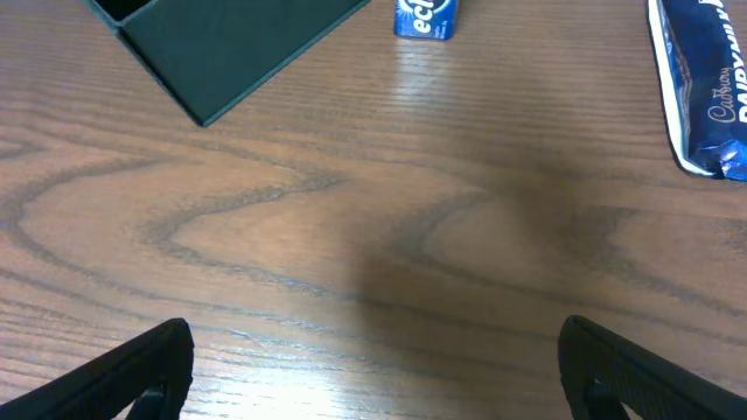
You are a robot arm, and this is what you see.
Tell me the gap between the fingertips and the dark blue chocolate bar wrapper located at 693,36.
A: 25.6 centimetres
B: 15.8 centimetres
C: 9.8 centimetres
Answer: A
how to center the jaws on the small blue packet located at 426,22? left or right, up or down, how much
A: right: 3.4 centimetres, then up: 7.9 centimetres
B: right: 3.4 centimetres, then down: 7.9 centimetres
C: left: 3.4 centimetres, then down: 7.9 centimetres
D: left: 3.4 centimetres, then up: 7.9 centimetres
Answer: A
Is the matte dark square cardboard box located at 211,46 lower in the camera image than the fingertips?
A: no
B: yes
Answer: A
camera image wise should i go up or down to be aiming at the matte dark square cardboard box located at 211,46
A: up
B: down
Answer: A
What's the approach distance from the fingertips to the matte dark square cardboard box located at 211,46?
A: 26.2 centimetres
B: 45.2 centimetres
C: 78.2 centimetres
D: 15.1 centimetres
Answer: D
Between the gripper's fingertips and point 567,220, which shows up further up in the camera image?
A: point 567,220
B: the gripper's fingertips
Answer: A
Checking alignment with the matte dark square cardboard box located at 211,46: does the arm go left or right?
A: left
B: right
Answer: A
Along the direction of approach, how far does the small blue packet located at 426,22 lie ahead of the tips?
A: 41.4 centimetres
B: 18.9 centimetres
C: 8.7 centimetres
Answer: B
